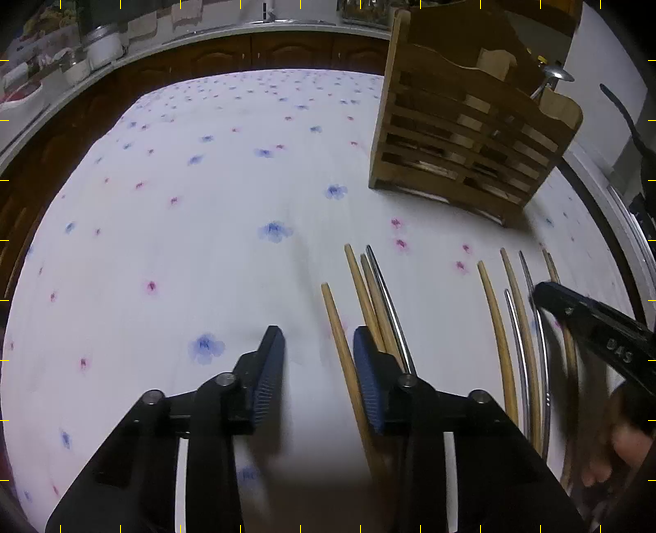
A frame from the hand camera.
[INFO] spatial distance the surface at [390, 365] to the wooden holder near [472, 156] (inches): 6.0
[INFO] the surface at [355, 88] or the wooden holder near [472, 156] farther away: surface at [355, 88]
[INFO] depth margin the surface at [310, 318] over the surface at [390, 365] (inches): 1.7
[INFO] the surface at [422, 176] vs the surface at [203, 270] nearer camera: surface at [203, 270]
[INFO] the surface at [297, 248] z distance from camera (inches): 6.0
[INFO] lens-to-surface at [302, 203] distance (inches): 6.8
